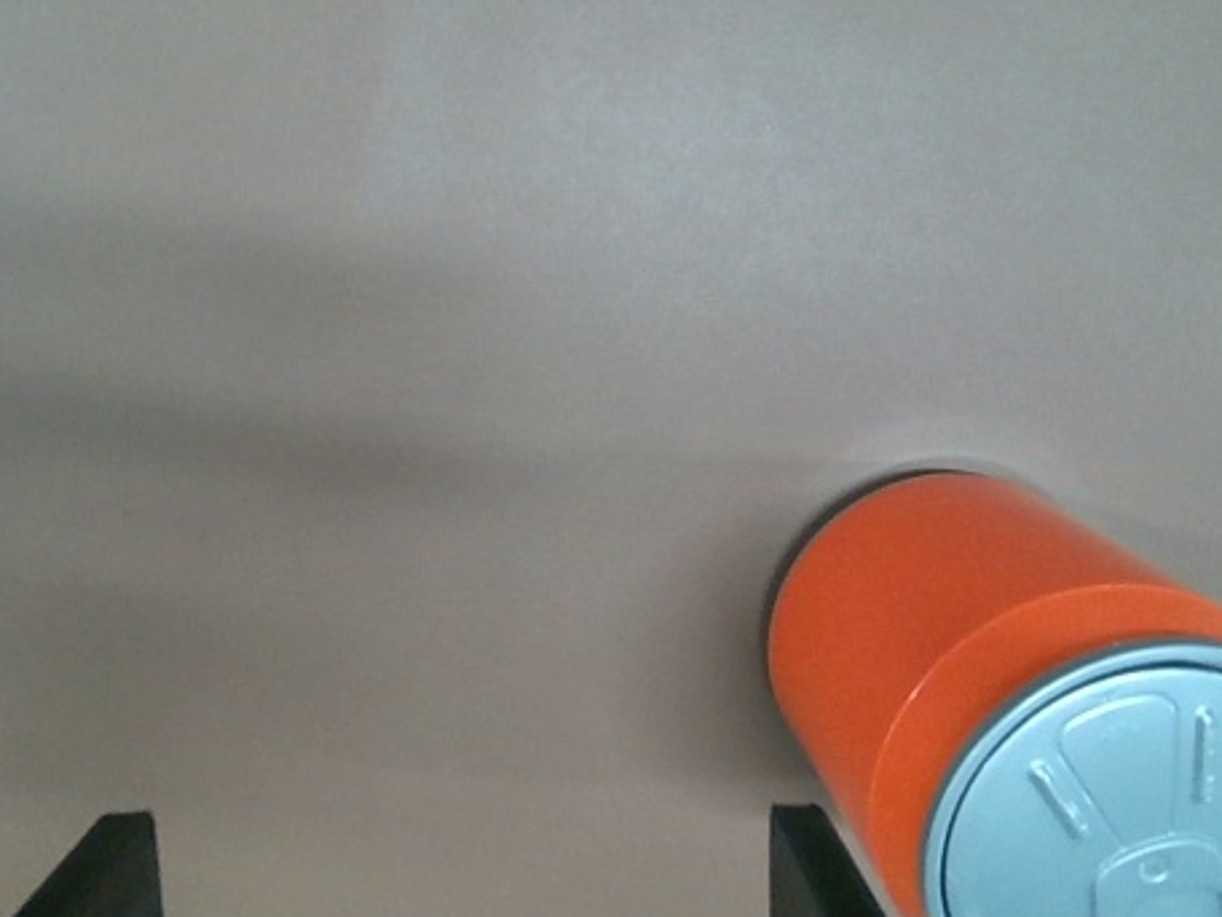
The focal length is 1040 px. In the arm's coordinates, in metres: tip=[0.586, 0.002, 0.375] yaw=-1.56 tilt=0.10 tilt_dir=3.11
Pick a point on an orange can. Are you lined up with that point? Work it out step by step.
Orange can: at (1083, 773)
Where the gripper would land: (509, 400)
Offset right in the image ≈ 0.205 m
Offset up in the image ≈ -0.101 m
Image right, in the arm's axes = (cos(yaw), sin(yaw)) = (cos(-1.56), sin(-1.56)) = (0.011, -1.000)
Image up, in the arm's axes = (-sin(yaw), cos(yaw)) = (1.000, 0.011)
Move = offset right × image right + offset up × image up = 0.205 × (0.011, -1.000) + (-0.101) × (1.000, 0.011) = (-0.099, -0.206) m
New position = tip + move = (0.586, 0.002) + (-0.099, -0.206) = (0.487, -0.204) m
Length of the move = √((-0.099)² + (-0.206)²) = 0.229 m
Lined up (within 0.02 m)? 0.229 ≥ 0.02, so no
